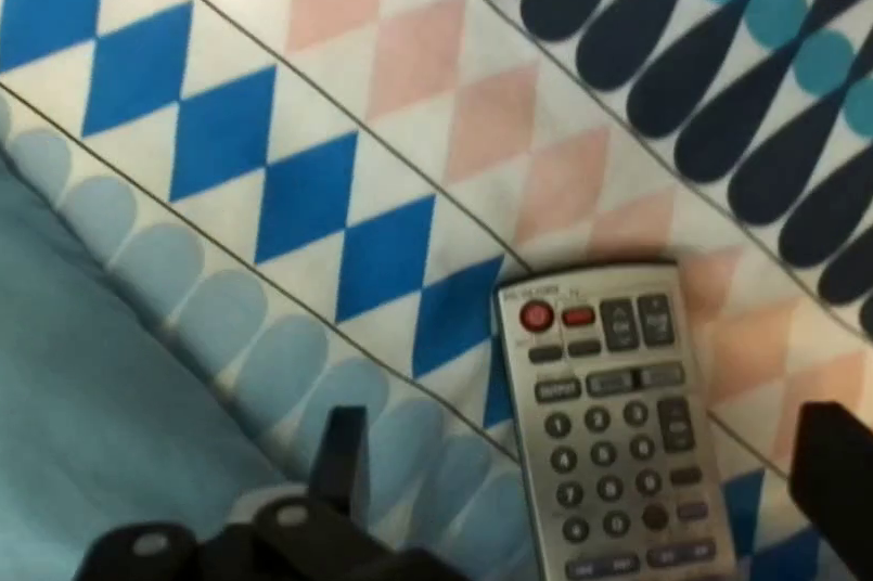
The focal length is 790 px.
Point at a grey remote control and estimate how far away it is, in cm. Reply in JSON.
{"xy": [604, 442], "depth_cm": 20.4}
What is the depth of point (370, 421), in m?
0.205
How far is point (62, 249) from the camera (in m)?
0.179
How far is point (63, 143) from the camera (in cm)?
19.0
